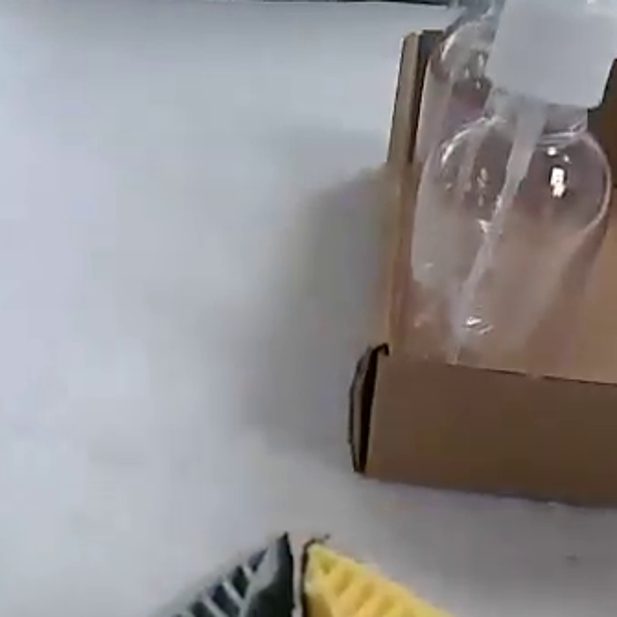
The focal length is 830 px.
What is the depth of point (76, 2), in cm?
43.7
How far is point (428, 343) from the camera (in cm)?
22.3
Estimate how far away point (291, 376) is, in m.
0.276
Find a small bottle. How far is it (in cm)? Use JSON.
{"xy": [512, 194], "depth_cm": 18.1}
